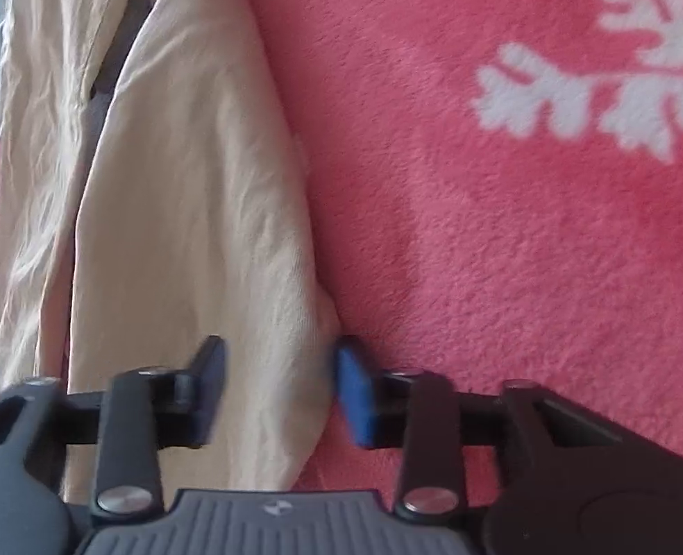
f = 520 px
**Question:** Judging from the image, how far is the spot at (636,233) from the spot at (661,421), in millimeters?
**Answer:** ~43mm

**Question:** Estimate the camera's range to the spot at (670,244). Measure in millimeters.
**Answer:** ~97mm

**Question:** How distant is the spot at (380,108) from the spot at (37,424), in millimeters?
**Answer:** ~122mm

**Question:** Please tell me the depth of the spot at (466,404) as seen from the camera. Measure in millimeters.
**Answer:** ~93mm

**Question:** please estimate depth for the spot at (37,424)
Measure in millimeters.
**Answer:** ~70mm

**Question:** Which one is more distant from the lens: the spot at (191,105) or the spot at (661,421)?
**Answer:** the spot at (191,105)

